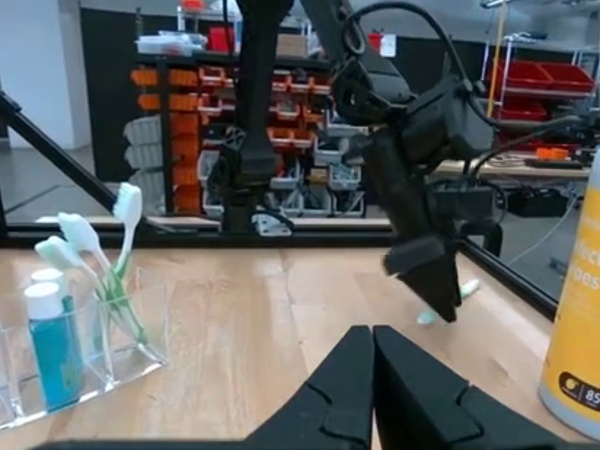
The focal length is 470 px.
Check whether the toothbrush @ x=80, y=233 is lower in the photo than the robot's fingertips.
No.
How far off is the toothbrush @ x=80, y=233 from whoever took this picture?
11.8 inches.
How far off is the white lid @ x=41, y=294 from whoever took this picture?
13.0 inches.
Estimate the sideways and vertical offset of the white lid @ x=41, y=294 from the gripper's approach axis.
Left: 8.3 inches and down: 3.2 inches.
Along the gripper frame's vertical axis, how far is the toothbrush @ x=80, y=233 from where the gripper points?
Down: 1.3 inches.
